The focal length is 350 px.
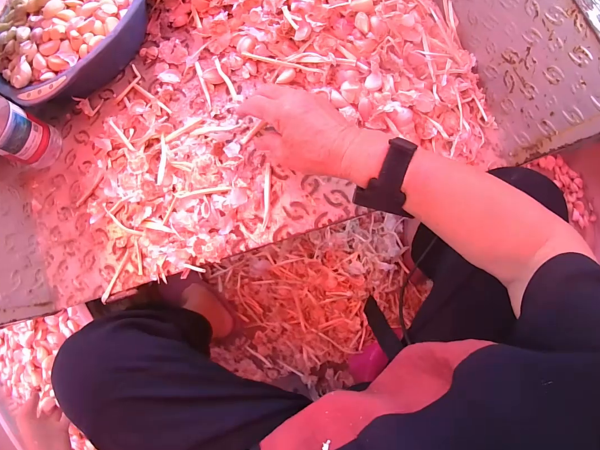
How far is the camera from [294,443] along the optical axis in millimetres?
271

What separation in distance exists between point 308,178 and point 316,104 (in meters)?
0.104

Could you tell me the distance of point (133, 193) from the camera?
0.377m

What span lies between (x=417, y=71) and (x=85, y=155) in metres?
0.448

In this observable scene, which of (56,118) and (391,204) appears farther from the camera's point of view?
(56,118)

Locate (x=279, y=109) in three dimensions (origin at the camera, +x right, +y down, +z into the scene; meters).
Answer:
(-0.017, -0.105, 0.301)

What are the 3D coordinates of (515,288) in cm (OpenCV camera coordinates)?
(19.1, 5.1, 25.6)

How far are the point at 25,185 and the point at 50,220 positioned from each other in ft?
0.255

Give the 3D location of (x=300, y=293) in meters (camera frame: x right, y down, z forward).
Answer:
(0.001, 0.134, 0.666)

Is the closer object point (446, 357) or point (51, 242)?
point (446, 357)

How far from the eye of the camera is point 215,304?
0.670m

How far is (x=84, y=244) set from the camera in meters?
0.383

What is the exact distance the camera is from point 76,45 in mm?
306

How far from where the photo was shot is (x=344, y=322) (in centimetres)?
65.8

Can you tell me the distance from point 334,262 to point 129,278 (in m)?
0.386

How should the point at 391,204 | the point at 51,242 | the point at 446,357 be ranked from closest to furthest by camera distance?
the point at 446,357 → the point at 391,204 → the point at 51,242

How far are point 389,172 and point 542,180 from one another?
0.629ft

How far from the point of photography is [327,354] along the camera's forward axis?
690mm

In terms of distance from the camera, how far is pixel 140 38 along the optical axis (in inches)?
15.96

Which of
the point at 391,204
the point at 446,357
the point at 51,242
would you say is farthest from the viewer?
the point at 51,242

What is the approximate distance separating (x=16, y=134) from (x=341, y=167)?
36.8 centimetres

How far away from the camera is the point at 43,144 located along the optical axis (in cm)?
34.8
